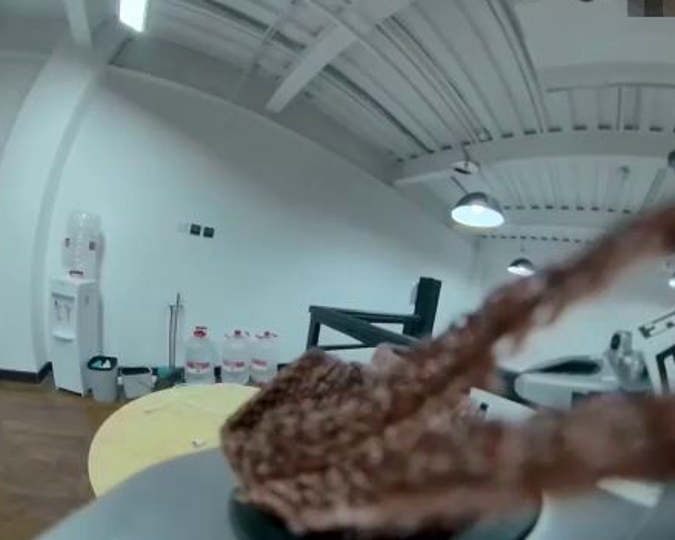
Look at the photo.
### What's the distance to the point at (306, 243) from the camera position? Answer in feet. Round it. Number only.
7

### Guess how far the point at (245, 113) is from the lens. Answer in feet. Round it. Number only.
6

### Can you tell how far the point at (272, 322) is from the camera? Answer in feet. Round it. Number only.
7

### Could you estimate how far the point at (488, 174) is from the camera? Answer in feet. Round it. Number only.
7

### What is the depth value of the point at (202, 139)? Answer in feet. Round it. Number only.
5

